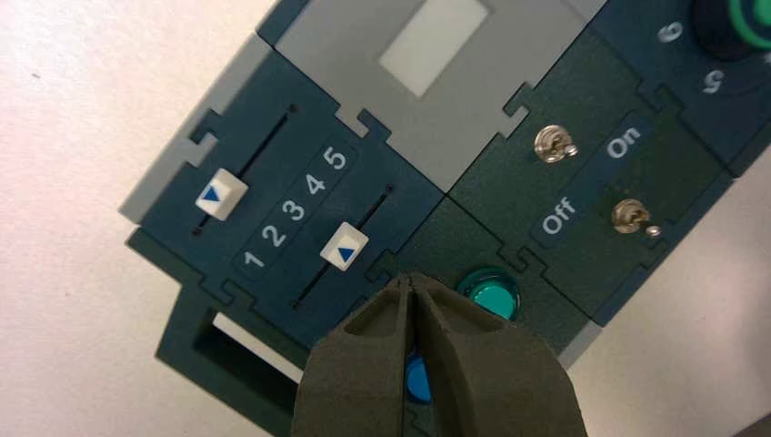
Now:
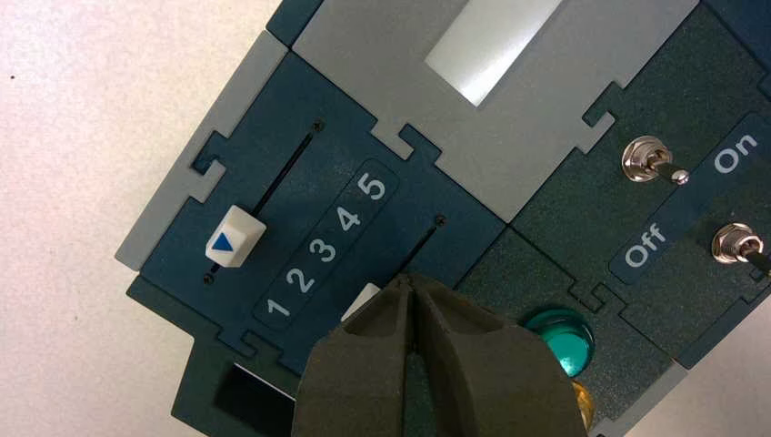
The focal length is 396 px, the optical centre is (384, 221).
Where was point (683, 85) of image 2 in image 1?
[579, 87]
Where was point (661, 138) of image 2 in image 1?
[565, 128]
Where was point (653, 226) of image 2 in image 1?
[564, 199]
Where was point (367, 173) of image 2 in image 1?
[331, 147]
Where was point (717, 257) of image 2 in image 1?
[617, 227]
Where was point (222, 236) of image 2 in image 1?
[211, 190]
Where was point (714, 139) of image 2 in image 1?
[606, 130]
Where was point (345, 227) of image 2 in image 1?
[312, 191]
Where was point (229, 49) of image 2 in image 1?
[225, 60]
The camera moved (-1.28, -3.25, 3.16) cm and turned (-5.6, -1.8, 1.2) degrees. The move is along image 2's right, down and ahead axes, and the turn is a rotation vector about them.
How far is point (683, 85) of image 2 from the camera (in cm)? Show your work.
In image 1: (579, 87)
Lens distortion: small
With the camera's turn undone = (579, 87) rotated by (5.6, 1.8, -1.2) degrees = (600, 35)
Parallax in x = 600 − 683 = -83 px
Pixels from centre = 600 − 384 = 216 px
Depth = (focal length × move right − pixels from centre × move ahead) / parallax = (396 × (-1.28) − 216 × 3.16) / (-83) = (-506.88 − 682.56) / (-83) = -1189.44 / (-83) = 14.3 cm
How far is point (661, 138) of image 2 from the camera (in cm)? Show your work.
In image 1: (565, 128)
Lens distortion: small
With the camera's turn undone = (565, 128) rotated by (5.6, 1.8, -1.2) degrees = (583, 80)
Parallax in x = 583 − 661 = -78 px
Pixels from centre = 583 − 384 = 199 px
Depth = (focal length × move right − pixels from centre × move ahead) / parallax = (396 × (-1.28) − 199 × 3.16) / (-78) = (-506.88 − 628.84) / (-78) = -1135.72 / (-78) = 14.6 cm
